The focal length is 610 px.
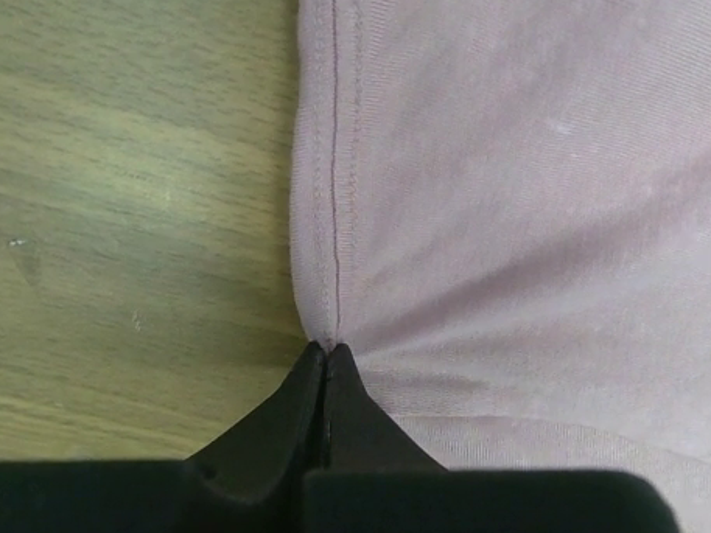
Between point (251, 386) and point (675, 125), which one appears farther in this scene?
point (251, 386)

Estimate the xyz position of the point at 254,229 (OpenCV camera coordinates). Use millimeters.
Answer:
(-23, -8, 138)

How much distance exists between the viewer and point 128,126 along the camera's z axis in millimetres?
127

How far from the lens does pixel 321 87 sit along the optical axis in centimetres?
12.4

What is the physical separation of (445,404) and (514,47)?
0.287 ft

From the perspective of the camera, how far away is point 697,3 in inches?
4.84

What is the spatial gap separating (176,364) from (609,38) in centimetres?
12.2

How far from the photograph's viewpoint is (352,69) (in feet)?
0.405

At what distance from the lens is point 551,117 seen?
130 mm

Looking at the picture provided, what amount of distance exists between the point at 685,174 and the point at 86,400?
15.4 cm

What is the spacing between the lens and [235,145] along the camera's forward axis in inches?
5.10

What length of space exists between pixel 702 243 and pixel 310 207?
0.092m

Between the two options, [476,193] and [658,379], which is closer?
[476,193]

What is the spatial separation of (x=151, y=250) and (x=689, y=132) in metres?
0.123

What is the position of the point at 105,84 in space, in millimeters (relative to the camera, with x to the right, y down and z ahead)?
(-51, -37, 123)

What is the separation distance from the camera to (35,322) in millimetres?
144

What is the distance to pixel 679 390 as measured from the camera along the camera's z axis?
160 millimetres

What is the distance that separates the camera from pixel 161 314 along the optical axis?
145 mm

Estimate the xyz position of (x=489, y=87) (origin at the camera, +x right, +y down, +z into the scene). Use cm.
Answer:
(2.8, -3.7, 12.7)

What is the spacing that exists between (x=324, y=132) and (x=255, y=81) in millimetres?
17

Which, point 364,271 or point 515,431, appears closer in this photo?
point 364,271
